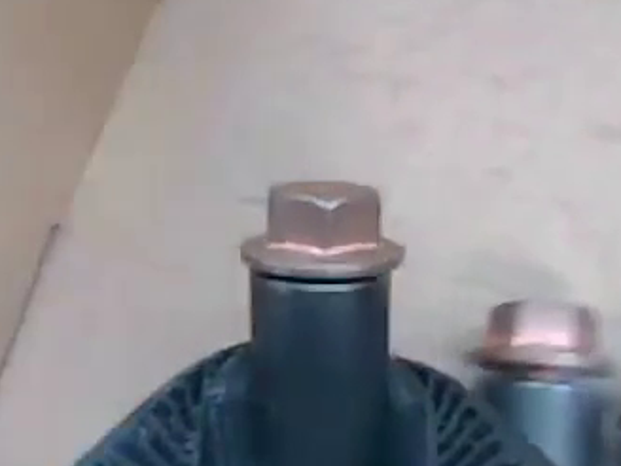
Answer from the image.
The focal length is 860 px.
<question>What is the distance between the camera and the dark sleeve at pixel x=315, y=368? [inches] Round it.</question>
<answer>4 in</answer>
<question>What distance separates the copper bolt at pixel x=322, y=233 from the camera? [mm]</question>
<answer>108 mm</answer>
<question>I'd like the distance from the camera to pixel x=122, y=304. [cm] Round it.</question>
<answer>18 cm</answer>
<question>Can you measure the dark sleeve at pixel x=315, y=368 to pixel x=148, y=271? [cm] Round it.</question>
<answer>8 cm</answer>
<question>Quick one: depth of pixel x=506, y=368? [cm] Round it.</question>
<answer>14 cm</answer>
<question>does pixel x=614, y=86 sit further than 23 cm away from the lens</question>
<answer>nope</answer>
